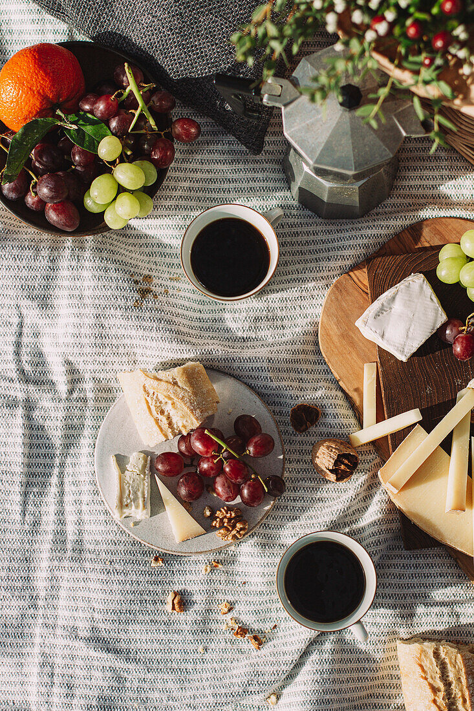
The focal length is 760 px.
The estimated depth of the aluminum moka pot from the camera is 54.6 cm.
The round ceramic plate at 131,442 lies at roughly 64.9 cm from the camera.
From the viewpoint of this photo, the triangular cheese slice on plate at 178,516 is 63.2 cm away.
Measured in 3D, the distance from the aluminum moka pot at 331,136 to the sliced hard cheese at 430,494 is 30.1 cm.
